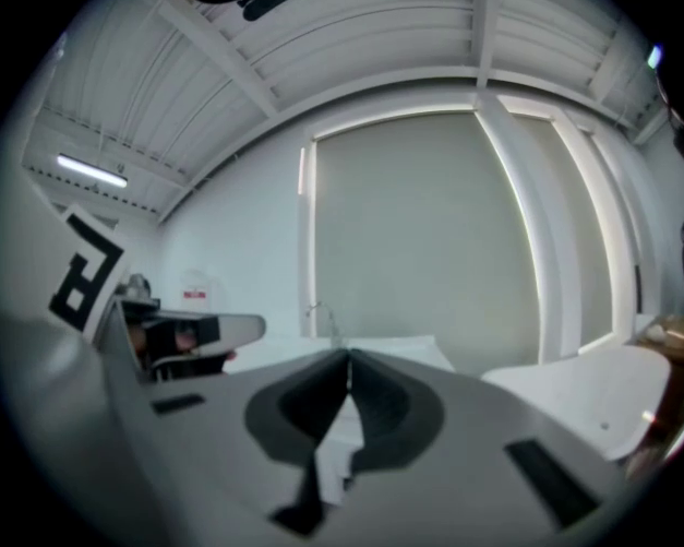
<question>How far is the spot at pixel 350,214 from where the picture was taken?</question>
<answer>approx. 110.3 cm</answer>
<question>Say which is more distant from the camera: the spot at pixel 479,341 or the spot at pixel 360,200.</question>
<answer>the spot at pixel 360,200</answer>
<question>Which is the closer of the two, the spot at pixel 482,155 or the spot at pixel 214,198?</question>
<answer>the spot at pixel 482,155</answer>
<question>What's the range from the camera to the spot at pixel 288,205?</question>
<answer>approx. 110.9 cm</answer>
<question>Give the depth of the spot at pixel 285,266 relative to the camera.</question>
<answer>approx. 105.6 cm</answer>
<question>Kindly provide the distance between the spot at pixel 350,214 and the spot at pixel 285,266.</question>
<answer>approx. 57.2 cm</answer>
